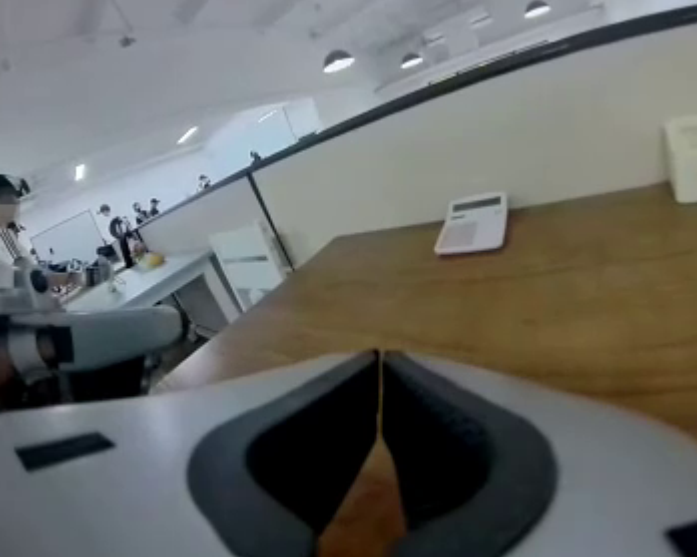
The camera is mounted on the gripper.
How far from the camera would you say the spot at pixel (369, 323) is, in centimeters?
around 42.8cm
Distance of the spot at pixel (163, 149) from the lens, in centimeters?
around 547.8cm
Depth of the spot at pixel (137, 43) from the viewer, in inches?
around 107.5in
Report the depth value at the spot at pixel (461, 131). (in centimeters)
around 49.7cm
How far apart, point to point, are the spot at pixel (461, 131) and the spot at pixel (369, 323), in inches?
around 15.4in
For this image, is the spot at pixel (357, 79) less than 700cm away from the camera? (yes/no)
yes
